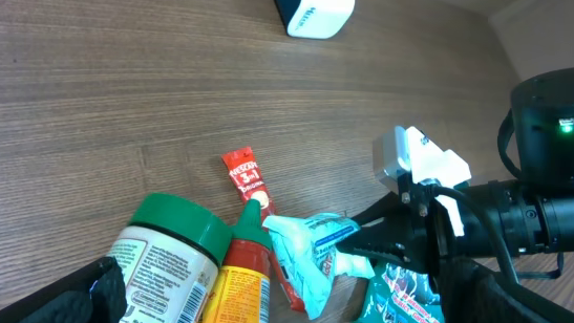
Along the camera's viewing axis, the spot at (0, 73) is 23 cm out.
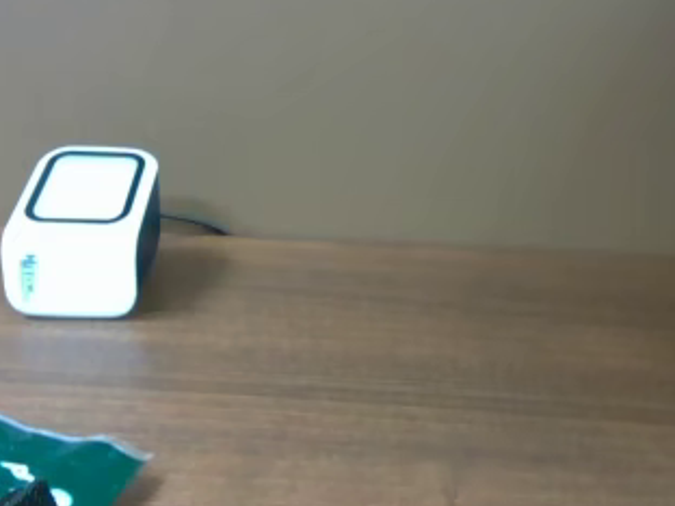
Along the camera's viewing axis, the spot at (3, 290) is 54 cm out.
